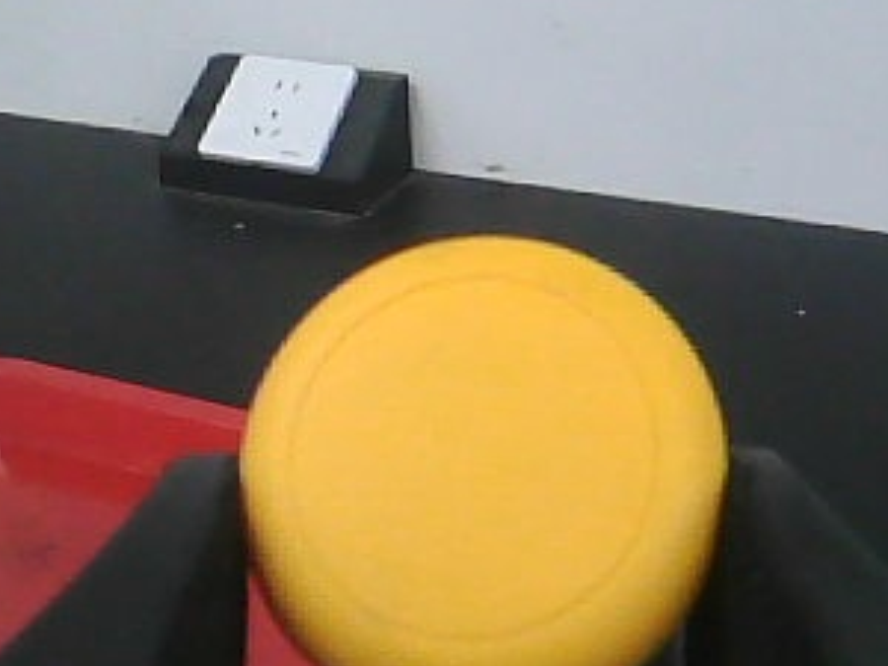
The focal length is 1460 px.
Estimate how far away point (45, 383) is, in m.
0.666
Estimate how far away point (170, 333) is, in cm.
77.9
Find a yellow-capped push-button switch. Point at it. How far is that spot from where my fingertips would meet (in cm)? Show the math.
Where the fingertips would meet: at (472, 562), depth ≈ 12.0 cm
Yellow-capped push-button switch: at (483, 445), depth ≈ 11.1 cm
Ahead = object depth - fingertip depth = 11.1 - 12.0 = -0.9 cm
Right of the fingertips ≈ 0.1 cm
Down from the fingertips ≈ -1.1 cm
Straight-line distance = √(ahead² + right² + down²) = √((-0.9)² + 0.1² + (-1.1)²) = 1.4 cm
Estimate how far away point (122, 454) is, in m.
0.651
